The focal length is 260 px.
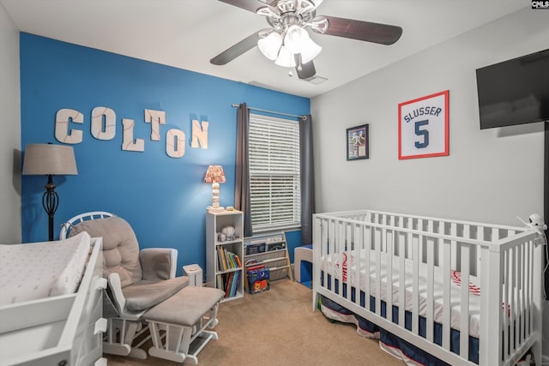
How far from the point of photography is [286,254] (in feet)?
10.8

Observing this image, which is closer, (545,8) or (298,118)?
(545,8)

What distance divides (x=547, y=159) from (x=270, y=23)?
1952mm

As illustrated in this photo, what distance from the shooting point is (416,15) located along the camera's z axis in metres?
1.86

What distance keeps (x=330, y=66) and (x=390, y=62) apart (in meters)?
0.59

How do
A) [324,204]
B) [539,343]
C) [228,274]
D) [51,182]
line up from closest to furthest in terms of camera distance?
[539,343] < [51,182] < [228,274] < [324,204]

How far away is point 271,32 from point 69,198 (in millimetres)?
2180

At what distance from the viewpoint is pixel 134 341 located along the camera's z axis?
6.53ft

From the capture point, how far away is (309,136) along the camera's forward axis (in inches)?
140

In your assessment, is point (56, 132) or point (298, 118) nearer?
point (56, 132)

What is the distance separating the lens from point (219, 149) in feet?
9.93

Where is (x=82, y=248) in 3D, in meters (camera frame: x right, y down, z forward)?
(-0.86, 0.29, 1.16)

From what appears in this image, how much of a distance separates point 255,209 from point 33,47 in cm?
258

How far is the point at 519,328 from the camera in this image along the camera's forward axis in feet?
4.98

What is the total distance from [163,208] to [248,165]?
1.05 meters

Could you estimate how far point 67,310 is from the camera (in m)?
0.77

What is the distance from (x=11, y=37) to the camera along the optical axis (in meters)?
1.93

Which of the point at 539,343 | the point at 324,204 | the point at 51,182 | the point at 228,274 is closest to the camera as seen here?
the point at 539,343

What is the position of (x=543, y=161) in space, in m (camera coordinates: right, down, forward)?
(1.78, -0.14, 1.71)

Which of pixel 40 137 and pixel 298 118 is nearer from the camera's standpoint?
pixel 40 137

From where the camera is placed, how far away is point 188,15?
1859 millimetres

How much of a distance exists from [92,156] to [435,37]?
3159mm

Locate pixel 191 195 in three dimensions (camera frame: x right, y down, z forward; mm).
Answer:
(-915, 133, 2850)
